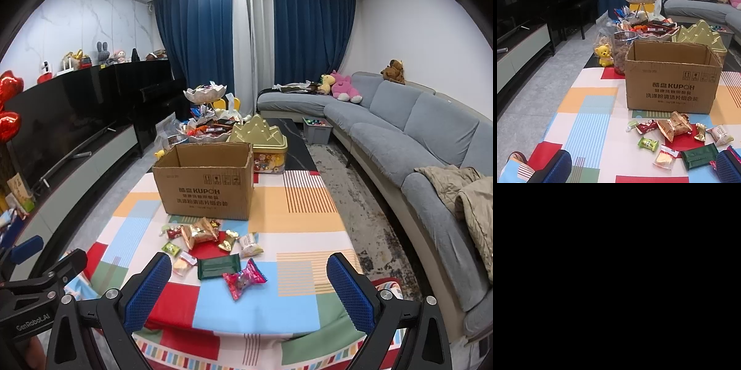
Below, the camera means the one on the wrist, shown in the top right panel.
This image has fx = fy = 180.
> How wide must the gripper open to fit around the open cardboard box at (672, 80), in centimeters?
22.8cm
